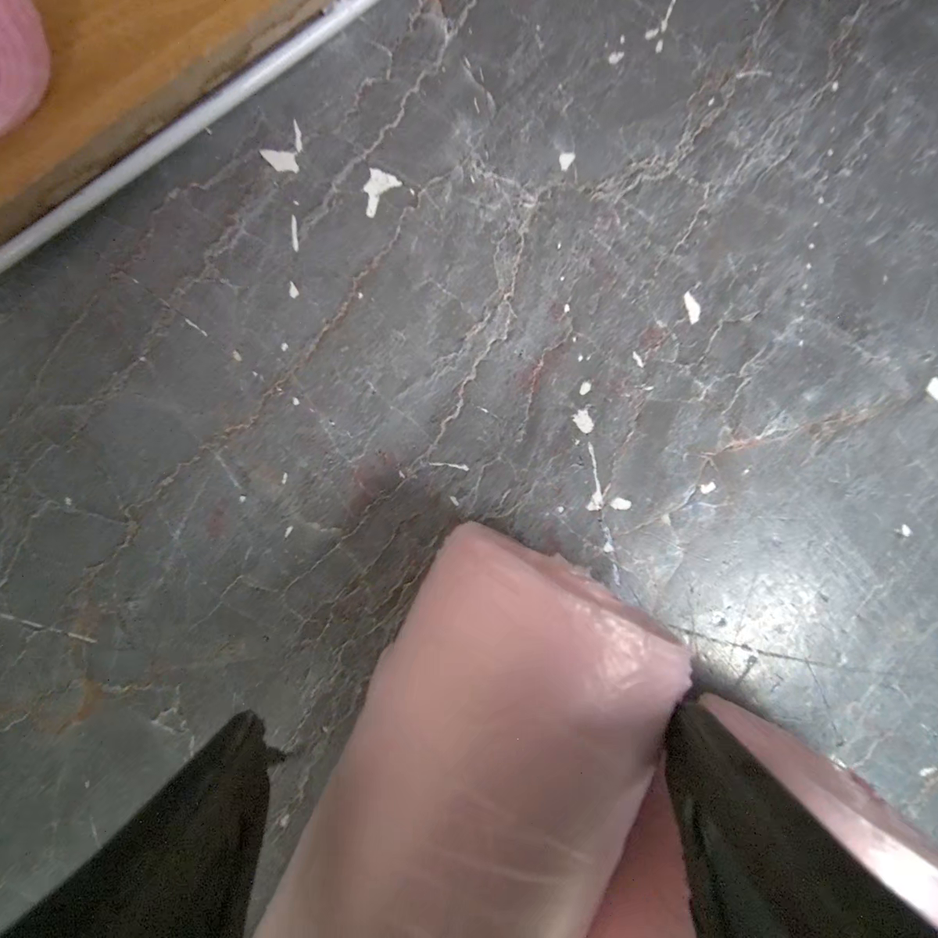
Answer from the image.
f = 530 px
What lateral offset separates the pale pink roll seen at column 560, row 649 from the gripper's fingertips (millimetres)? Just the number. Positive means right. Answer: 15
